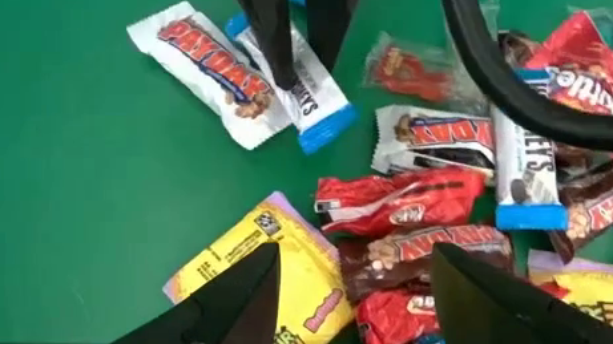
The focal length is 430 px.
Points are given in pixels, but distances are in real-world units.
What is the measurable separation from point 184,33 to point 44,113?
8.9 centimetres

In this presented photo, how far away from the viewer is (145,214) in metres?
0.223

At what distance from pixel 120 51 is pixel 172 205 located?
0.328ft

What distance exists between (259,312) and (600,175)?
241 mm

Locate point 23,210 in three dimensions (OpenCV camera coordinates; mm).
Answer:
(-145, 20, 216)

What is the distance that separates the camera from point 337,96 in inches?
8.73

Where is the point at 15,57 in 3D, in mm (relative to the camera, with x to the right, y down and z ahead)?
(-166, -65, 243)

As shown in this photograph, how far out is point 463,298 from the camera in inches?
3.29

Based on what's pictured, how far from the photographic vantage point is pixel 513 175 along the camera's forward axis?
0.745ft

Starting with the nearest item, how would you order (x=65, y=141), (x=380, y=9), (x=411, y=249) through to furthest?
1. (x=411, y=249)
2. (x=65, y=141)
3. (x=380, y=9)

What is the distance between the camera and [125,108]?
0.241 meters

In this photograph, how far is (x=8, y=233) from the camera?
8.33 inches

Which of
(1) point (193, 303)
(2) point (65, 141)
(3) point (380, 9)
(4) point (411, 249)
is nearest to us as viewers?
(1) point (193, 303)

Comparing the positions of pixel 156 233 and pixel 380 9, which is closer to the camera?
pixel 156 233

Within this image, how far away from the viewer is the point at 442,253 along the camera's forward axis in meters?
0.097

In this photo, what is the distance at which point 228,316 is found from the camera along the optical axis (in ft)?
0.220

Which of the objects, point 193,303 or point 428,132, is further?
point 428,132

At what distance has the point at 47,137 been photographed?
0.755 feet

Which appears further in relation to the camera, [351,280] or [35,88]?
[35,88]

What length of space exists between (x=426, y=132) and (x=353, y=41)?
0.080 metres

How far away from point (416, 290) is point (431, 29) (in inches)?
6.71

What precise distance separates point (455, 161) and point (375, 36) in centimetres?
9.8

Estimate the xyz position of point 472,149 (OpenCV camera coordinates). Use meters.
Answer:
(0.088, -0.012, 0.229)
